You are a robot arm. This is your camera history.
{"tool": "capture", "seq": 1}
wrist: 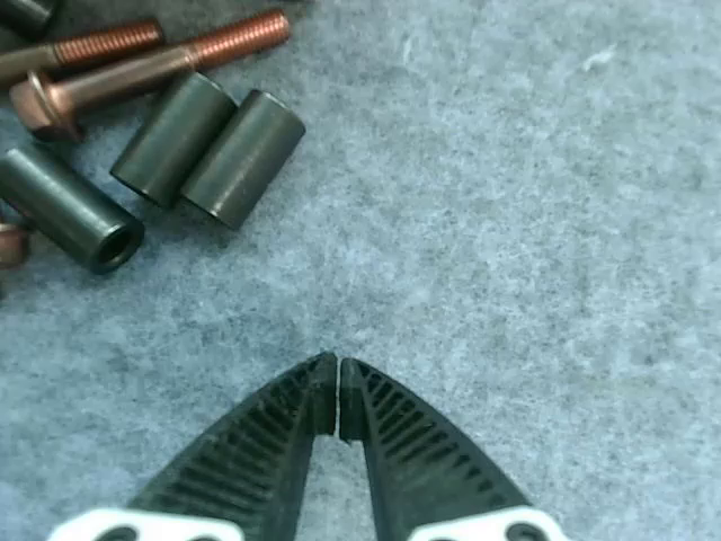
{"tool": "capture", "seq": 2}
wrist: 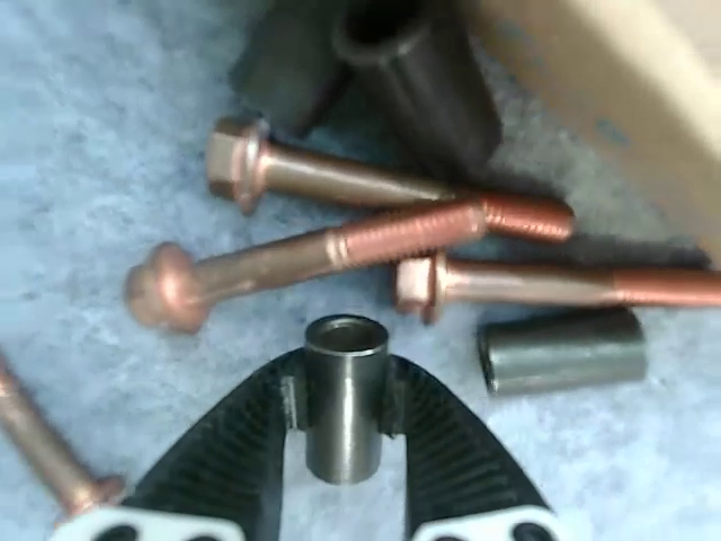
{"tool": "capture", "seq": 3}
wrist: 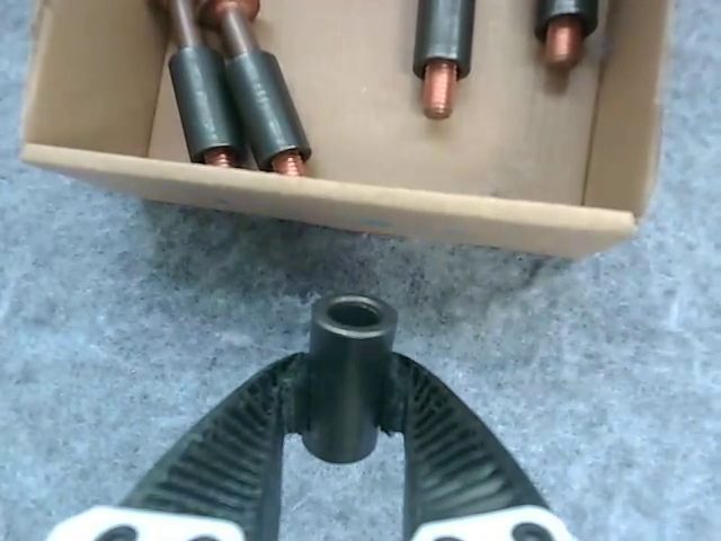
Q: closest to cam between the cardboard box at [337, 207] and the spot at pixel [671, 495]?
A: the cardboard box at [337, 207]
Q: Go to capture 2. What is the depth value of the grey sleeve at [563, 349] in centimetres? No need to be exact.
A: approx. 12 centimeters
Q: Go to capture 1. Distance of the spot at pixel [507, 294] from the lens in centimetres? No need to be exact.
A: approx. 14 centimeters
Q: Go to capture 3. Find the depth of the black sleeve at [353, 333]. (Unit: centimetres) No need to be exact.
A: approx. 11 centimeters
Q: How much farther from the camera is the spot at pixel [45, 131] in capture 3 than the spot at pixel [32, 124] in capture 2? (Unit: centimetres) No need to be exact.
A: 3 centimeters
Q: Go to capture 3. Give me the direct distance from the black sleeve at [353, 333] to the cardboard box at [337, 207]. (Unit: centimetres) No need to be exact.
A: approx. 4 centimeters
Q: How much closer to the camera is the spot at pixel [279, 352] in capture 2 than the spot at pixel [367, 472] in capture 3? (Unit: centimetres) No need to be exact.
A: 4 centimeters
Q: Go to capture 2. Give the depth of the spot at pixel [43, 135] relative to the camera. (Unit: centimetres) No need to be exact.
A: approx. 11 centimeters
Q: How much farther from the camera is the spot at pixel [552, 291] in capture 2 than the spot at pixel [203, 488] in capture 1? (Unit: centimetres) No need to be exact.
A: 3 centimeters
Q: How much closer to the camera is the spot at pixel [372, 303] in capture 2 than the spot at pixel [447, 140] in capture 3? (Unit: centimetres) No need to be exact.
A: 4 centimeters
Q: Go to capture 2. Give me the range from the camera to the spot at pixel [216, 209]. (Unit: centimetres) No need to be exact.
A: approx. 11 centimeters
